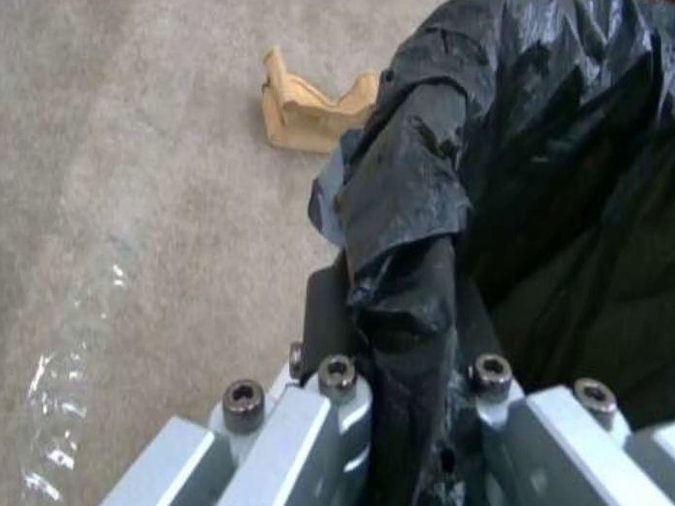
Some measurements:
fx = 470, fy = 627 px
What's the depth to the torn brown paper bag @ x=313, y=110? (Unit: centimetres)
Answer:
Approximately 59.4 centimetres.
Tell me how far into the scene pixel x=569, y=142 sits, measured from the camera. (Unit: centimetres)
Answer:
Close to 16.4 centimetres.
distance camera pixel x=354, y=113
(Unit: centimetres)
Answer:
That's 61.2 centimetres.
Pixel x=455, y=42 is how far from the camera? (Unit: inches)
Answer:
5.1 inches from the camera.
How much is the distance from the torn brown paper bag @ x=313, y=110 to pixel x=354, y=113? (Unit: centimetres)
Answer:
It comes to 5.5 centimetres.
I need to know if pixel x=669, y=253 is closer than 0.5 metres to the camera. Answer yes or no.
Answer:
Yes.
